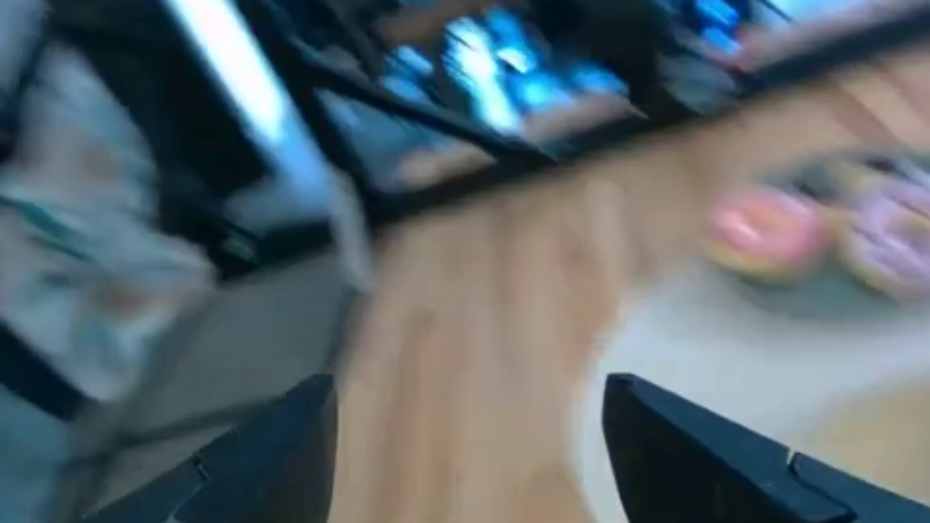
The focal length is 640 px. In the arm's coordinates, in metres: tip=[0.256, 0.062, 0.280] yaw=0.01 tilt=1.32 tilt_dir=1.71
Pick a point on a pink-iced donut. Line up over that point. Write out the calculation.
Pink-iced donut: at (921, 237)
Spot straight below the gripper: below the image
Offset right in the image ≈ 0.213 m
Offset up in the image ≈ 0.276 m
Image right, in the arm's axes = (cos(yaw), sin(yaw)) = (cos(0.01), sin(0.01)) = (1.000, 0.010)
Image up, in the arm's axes = (-sin(yaw), cos(yaw)) = (-0.010, 1.000)
Move = offset right * image right + offset up * image up = 0.213 * (1.000, 0.010) + 0.276 * (-0.010, 1.000) = (0.210, 0.278) m
New position = tip + move = (0.256, 0.062) + (0.210, 0.278) = (0.466, 0.340) m
Length of the move = sqrt(0.210^2 + 0.278^2) = 0.348 m
Lined up before moving (within 0.02 m)? 0.348 >= 0.02, so no
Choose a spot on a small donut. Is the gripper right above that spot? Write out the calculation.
Small donut: at (768, 243)
Spot straight below the gripper: below the image
Offset right in the image ≈ 0.136 m
Offset up in the image ≈ 0.320 m
Image right, in the arm's axes = (cos(yaw), sin(yaw)) = (cos(0.01), sin(0.01)) = (1.000, 0.010)
Image up, in the arm's axes = (-sin(yaw), cos(yaw)) = (-0.010, 1.000)
Move = offset right * image right + offset up * image up = 0.136 * (1.000, 0.010) + 0.320 * (-0.010, 1.000) = (0.133, 0.321) m
New position = tip + move = (0.256, 0.062) + (0.133, 0.321) = (0.389, 0.383) m
Length of the move = sqrt(0.133^2 + 0.321^2) = 0.347 m
Lined up (within 0.02 m)? 0.347 >= 0.02, so no
